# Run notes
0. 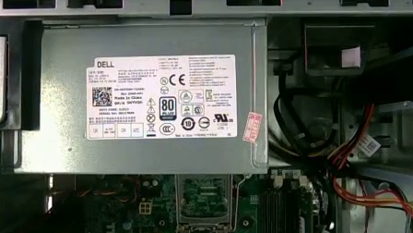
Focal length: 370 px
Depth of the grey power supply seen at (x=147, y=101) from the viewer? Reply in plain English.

Somewhere near 190 mm.

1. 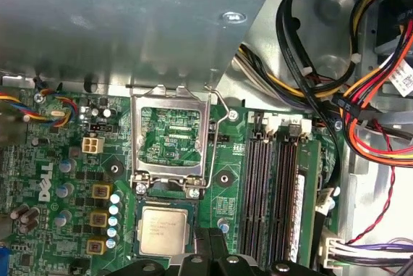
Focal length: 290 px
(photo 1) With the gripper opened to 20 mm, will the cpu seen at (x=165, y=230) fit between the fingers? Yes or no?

no

